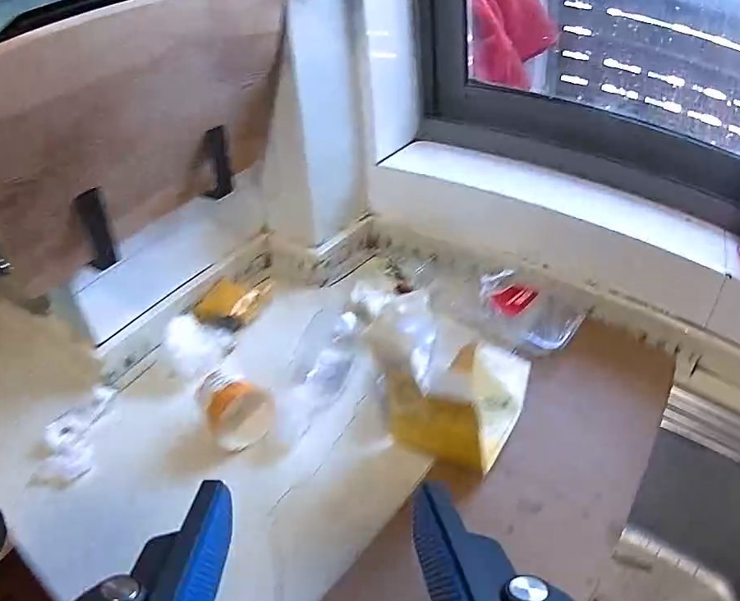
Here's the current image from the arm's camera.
How far away does the spot at pixel (526, 347) sit from the point where this was shot in cm?
48.9 cm
How far away does the spot at pixel (227, 98) sit from the point where this was shot in cm?
44.2 cm
How far away does the spot at pixel (420, 135) sit from the point where this was shot in cm?
68.4 cm
How far away does the spot at pixel (148, 239) sit from the point where this was shot in cm?
49.3 cm
How far away does the spot at pixel (100, 460) sit from the point where this was shot in cm?
40.4 cm
How far away does the spot at pixel (627, 120) sit from the point where this was shot in cm?
54.7 cm
